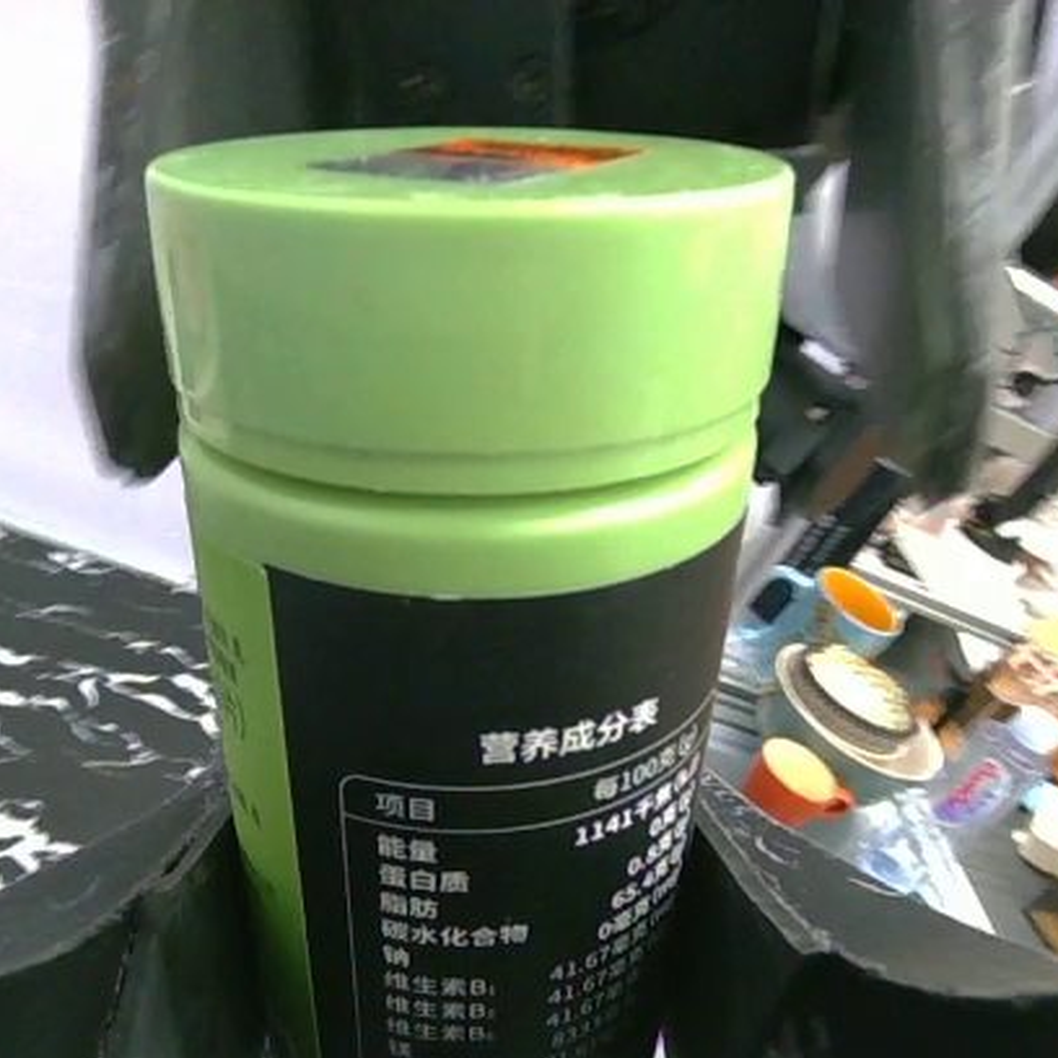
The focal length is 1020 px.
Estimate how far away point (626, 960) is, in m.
0.100
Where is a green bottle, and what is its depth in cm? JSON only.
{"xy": [468, 351], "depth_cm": 6.2}
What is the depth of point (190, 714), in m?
0.626
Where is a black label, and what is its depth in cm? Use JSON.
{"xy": [499, 753], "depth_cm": 8.0}
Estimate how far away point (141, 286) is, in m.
0.092
